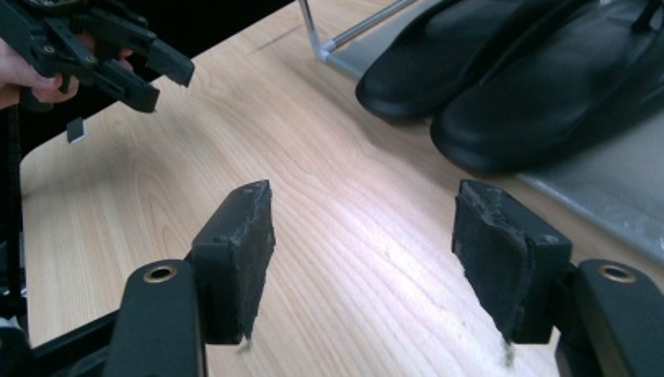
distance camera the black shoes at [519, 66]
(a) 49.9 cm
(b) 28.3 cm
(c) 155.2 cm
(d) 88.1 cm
b
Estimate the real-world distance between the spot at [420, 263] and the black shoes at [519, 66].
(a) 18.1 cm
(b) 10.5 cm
a
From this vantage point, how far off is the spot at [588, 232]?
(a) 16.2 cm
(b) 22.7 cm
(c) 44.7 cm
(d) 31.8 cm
b
